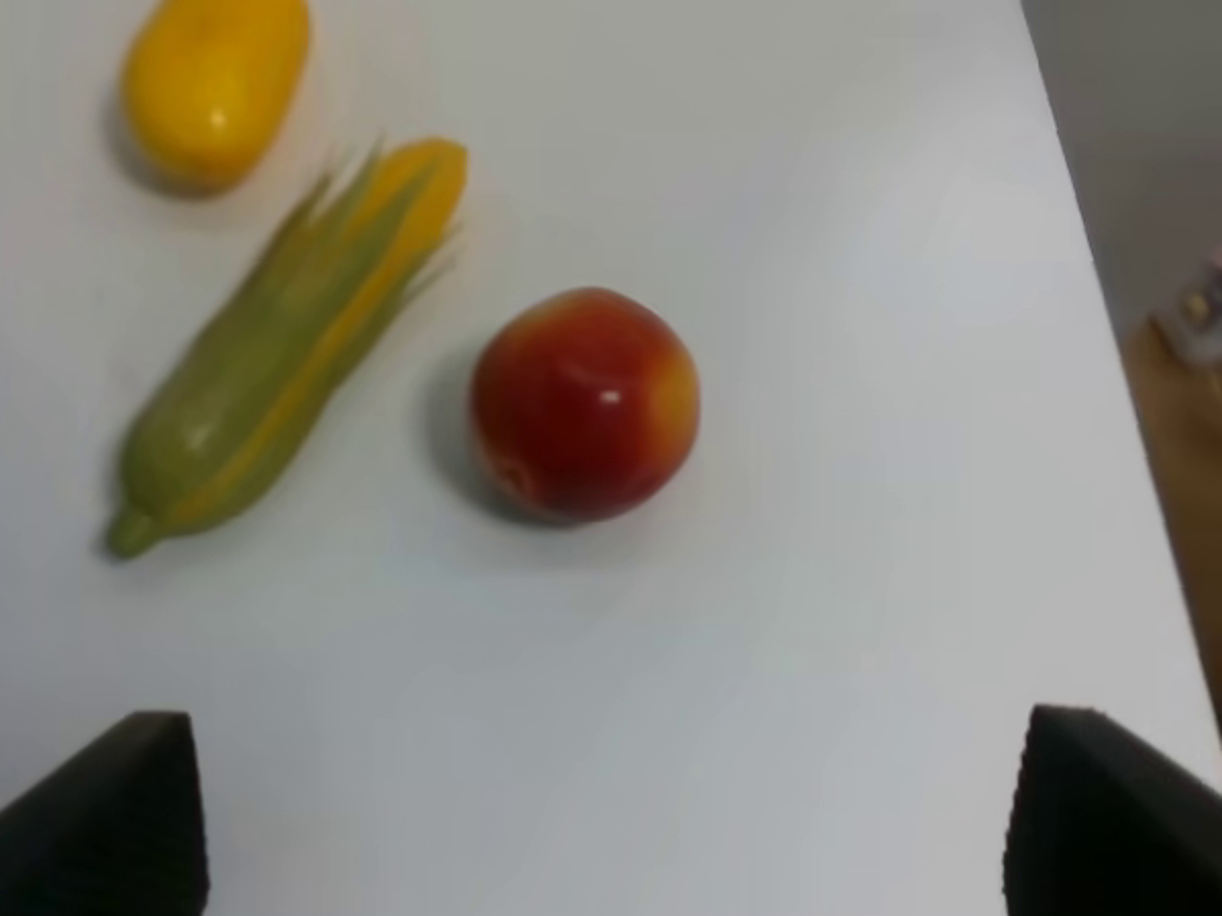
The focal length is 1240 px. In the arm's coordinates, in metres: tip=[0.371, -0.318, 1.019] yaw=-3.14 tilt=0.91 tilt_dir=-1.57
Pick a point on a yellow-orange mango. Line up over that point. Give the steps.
Yellow-orange mango: pixel (215, 84)
Spot straight below the gripper: below the picture
Error right in the picture ≈ -0.127 m
Error up in the picture ≈ 0.325 m
Picture right, in the arm's axes = (cos(yaw), sin(yaw)) = (cos(-3.14), sin(-3.14)) = (-1.000, -0.002)
Picture up, in the arm's axes = (-sin(yaw), cos(yaw)) = (0.002, -1.000)
Move = error right × picture right + error up × picture up = -0.127 × (-1.000, -0.002) + 0.325 × (0.002, -1.000) = (0.128, -0.325) m
Goal = tip + move = (0.371, -0.318) + (0.128, -0.325) = (0.499, -0.643) m
Distance to move = √(0.128² + (-0.325)²) = 0.349 m
Lined up to begin with (within 0.02 m)? 0.349 ≥ 0.02, so no
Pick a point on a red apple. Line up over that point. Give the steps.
Red apple: pixel (586, 404)
Spot straight below the gripper: below the picture
Error right in the picture ≈ 0.007 m
Error up in the picture ≈ 0.184 m
Picture right, in the arm's axes = (cos(yaw), sin(yaw)) = (cos(-3.14), sin(-3.14)) = (-1.000, -0.002)
Picture up, in the arm's axes = (-sin(yaw), cos(yaw)) = (0.002, -1.000)
Move = error right × picture right + error up × picture up = 0.007 × (-1.000, -0.002) + 0.184 × (0.002, -1.000) = (-0.007, -0.184) m
Goal = tip + move = (0.371, -0.318) + (-0.007, -0.184) = (0.364, -0.502) m
Distance to move = √((-0.007)² + (-0.184)²) = 0.184 m
Lined up to begin with (within 0.02 m)? 0.184 ≥ 0.02, so no
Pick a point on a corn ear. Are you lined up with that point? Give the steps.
Corn ear: pixel (284, 347)
Spot straight below the gripper: below the picture
Error right in the picture ≈ -0.095 m
Error up in the picture ≈ 0.220 m
Picture right, in the arm's axes = (cos(yaw), sin(yaw)) = (cos(-3.14), sin(-3.14)) = (-1.000, -0.002)
Picture up, in the arm's axes = (-sin(yaw), cos(yaw)) = (0.002, -1.000)
Move = error right × picture right + error up × picture up = -0.095 × (-1.000, -0.002) + 0.220 × (0.002, -1.000) = (0.095, -0.220) m
Goal = tip + move = (0.371, -0.318) + (0.095, -0.220) = (0.466, -0.538) m
Distance to move = √(0.095² + (-0.220)²) = 0.240 m
Lined up (within 0.02 m)? 0.240 ≥ 0.02, so no
